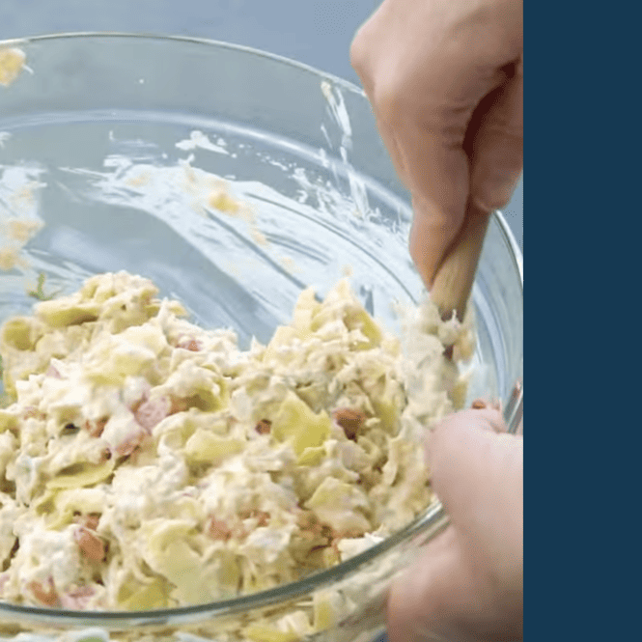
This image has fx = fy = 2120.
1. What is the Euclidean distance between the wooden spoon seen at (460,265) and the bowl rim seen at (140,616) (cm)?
That's roughly 19.7 centimetres.
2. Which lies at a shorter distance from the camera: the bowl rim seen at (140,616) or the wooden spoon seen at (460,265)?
The bowl rim is in front.
